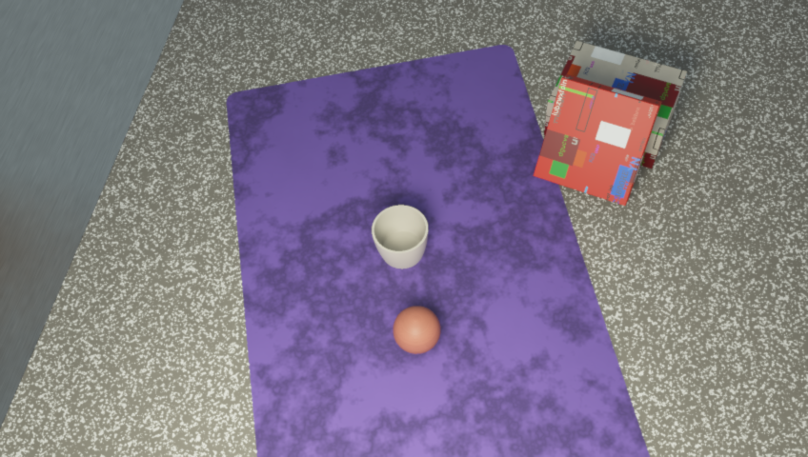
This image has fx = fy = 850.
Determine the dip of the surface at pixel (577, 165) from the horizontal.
51°

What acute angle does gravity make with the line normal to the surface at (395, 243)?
0°

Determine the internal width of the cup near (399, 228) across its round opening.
2.1 in

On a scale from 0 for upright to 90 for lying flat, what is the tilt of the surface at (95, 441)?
90°

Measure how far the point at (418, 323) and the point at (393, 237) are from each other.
5.2 in

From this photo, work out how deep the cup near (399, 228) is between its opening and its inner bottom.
1.6 in

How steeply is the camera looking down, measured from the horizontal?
58°

